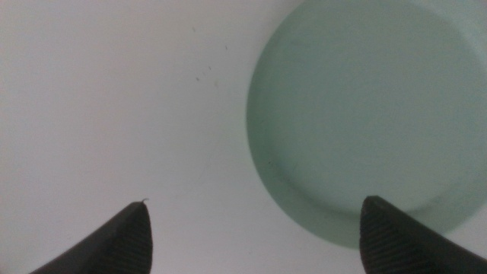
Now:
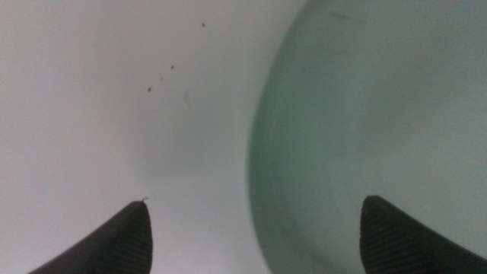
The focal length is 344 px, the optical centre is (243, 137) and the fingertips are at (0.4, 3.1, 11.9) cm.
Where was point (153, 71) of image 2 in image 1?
[200, 69]
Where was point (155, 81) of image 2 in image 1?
[200, 75]
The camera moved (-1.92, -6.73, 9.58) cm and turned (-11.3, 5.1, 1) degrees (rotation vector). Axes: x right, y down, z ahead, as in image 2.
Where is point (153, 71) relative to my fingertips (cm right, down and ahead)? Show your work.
In image 1: (200, 69)
Lens distortion: small
With the camera's turn undone = (200, 69) rotated by (11.3, -5.1, -1) degrees = (163, -6)
Disparity in y = -6 - 71 = -77 px
Pixels from centre = -6 - 137 = -143 px
Depth = (focal length * move down - pixels from centre * move ahead) / disparity = (344 * (-6.73) - (-143) * 9.58) / (-77) = (-2315.12 - (-1369.94)) / (-77) = -945.18 / (-77) = 12.3 cm
Right of the camera = (x - centre x) * depth / focal length = (153 - 243) * 12.3 / 344 = -3.2 cm
Down from the camera = (y - centre y) * depth / focal length = (71 - 137) * 12.3 / 344 = -2.4 cm
Offset = (right, down, depth) - fingertips = (-3.2, -2.4, 12.3) - (0.4, 3.1, 11.9) = (-3.6, -5.5, 0.4) cm
Between the fingers? no
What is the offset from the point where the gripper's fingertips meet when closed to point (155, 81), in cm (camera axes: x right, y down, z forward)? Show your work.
In image 1: (200, 75)
Lens distortion: small
With the camera's turn undone = (200, 75) rotated by (11.3, -5.1, -1) degrees = (163, 1)
Disparity in y = 1 - 81 = -80 px
Pixels from centre = 1 - 137 = -136 px
Depth = (focal length * move down - pixels from centre * move ahead) / disparity = (344 * (-6.73) - (-136) * 9.58) / (-80) = (-2315.12 - (-1302.88)) / (-80) = -1012.24 / (-80) = 12.7 cm
Right of the camera = (x - centre x) * depth / focal length = (155 - 243) * 12.7 / 344 = -3.2 cm
Down from the camera = (y - centre y) * depth / focal length = (81 - 137) * 12.7 / 344 = -2.1 cm
Offset = (right, down, depth) - fingertips = (-3.2, -2.1, 12.7) - (0.4, 3.1, 11.9) = (-3.6, -5.2, 0.8) cm
Between the fingers? no
